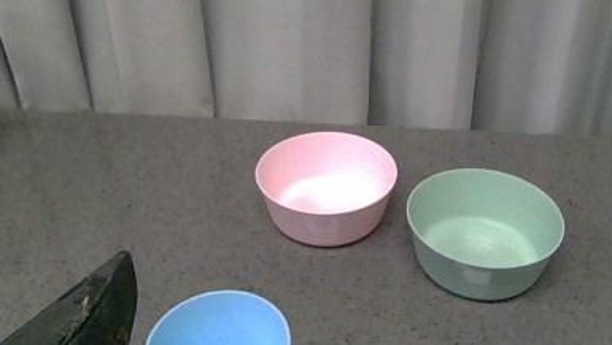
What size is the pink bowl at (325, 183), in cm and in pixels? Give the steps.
Actual size ≈ 11.2 cm
Opposite edges: (261, 189), (391, 189)
Apparent size = 391 - 261 = 130 px
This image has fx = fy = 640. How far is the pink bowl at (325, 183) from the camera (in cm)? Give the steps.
Distance = focal length · actual size / apparent size = 640 · 11.2 / 130 = 55.1 cm
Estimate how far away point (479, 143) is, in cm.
66.1
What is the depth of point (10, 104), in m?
0.723
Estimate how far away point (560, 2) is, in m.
0.622
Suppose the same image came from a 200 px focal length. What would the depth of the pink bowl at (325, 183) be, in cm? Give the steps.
Distance = focal length · actual size / apparent size = 200 · 11.2 / 130 = 17.2 cm
